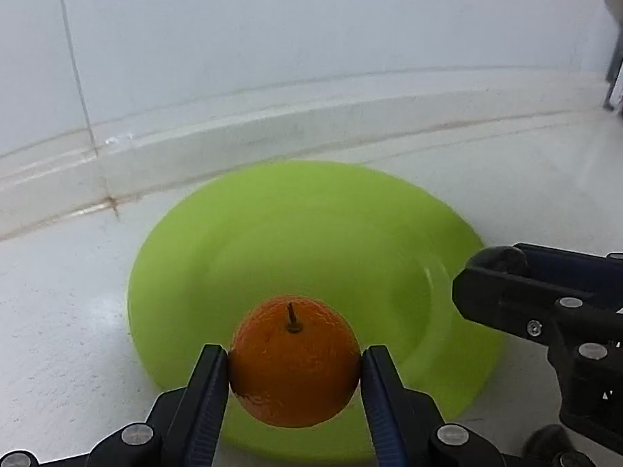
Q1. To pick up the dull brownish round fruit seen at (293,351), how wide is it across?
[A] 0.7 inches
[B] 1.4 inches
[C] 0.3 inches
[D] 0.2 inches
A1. B

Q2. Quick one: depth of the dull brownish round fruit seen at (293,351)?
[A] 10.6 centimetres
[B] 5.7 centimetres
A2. A

